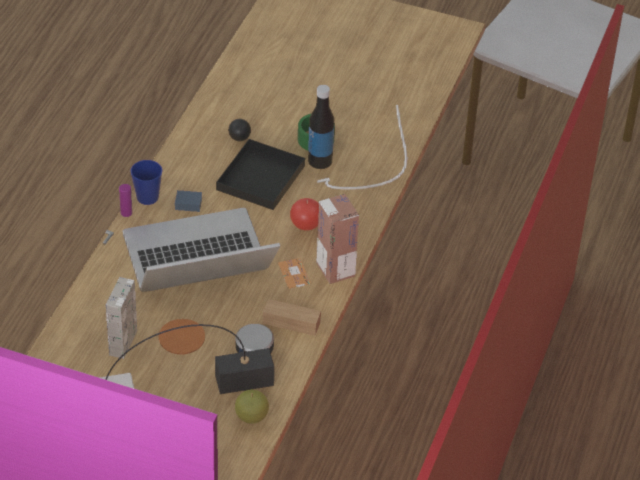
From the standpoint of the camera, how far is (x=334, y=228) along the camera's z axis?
13.622ft

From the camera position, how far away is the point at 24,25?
627.4cm

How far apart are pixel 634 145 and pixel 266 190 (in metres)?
1.852

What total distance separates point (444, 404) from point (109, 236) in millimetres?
1246

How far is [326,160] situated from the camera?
4.537 m

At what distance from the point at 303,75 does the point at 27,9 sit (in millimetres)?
1840

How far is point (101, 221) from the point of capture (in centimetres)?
562.0

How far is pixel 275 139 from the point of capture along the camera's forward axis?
15.170ft

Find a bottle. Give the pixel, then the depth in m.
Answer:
(321, 131), 4.465 m

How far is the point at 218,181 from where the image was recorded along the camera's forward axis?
14.685 ft

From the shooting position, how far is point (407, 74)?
4819 mm

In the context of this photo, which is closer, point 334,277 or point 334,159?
point 334,277

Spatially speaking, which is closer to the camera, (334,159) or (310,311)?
(310,311)

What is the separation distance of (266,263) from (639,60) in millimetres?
1937

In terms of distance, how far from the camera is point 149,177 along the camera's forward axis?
4.453 meters

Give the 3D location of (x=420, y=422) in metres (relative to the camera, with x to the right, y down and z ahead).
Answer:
(0.275, 0.500, 5.104)

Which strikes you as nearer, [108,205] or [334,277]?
[334,277]

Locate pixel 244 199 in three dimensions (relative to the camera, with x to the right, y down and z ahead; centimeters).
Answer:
(-18.1, -9.7, 446.4)
